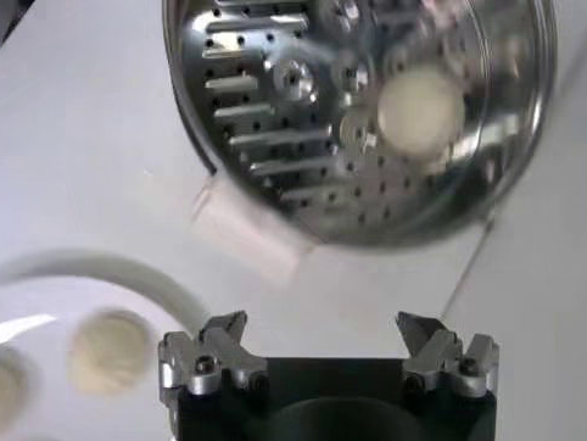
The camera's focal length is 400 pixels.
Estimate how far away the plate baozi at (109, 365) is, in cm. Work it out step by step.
Real size: about 9.1 cm
Edges: (109, 312), (109, 394)
Size in pixels = 394 - 312 = 82 px
Distance from the camera = focal length * real size / size in pixels = 400 * 9.1 / 82 = 44.4 cm
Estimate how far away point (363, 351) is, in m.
0.511
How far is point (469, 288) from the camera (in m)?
0.546
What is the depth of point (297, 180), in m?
0.337
